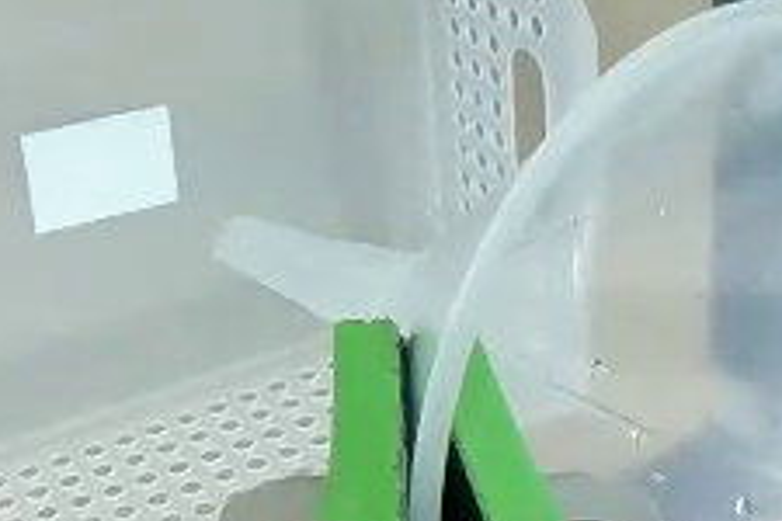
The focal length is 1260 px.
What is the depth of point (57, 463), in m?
0.434
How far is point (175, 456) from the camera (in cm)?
44.5
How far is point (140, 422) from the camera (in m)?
0.448
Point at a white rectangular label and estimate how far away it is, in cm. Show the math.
Position in the image: (109, 164)
Opposite edges: (27, 186), (173, 152)
Size in pixels = √((173 - 27)² + (186 - 152)²) = 150 px
Real size ≈ 5.1 cm
Distance = focal length · real size / size in pixels = 1260 · 5.1 / 150 = 42.8 cm
